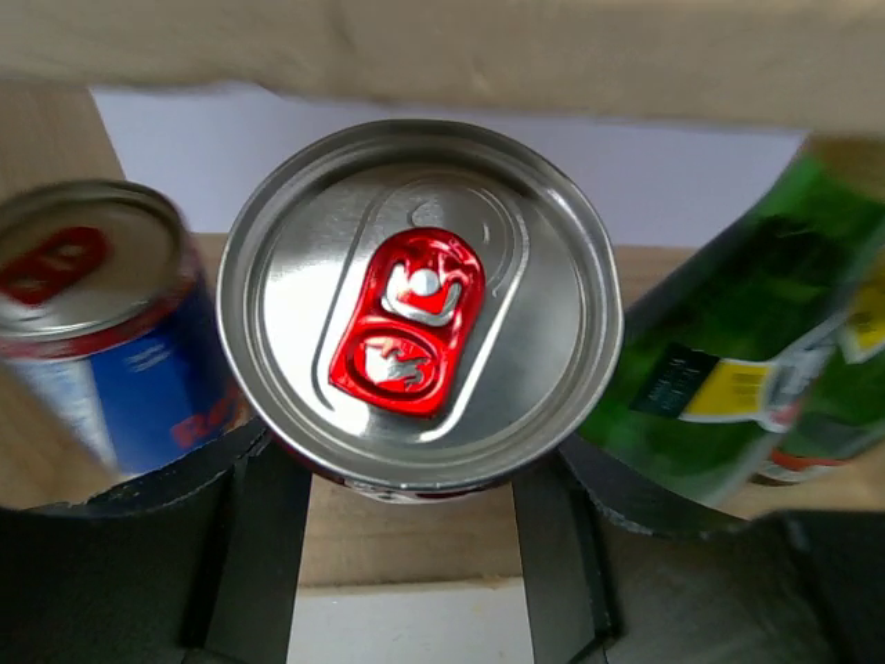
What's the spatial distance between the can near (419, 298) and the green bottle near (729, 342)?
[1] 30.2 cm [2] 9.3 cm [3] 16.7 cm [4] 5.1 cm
2

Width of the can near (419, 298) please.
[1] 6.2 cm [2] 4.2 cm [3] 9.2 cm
1

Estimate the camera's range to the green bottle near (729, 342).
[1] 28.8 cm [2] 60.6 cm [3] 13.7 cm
3

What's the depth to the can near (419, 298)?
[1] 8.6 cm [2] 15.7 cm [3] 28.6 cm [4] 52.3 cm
1

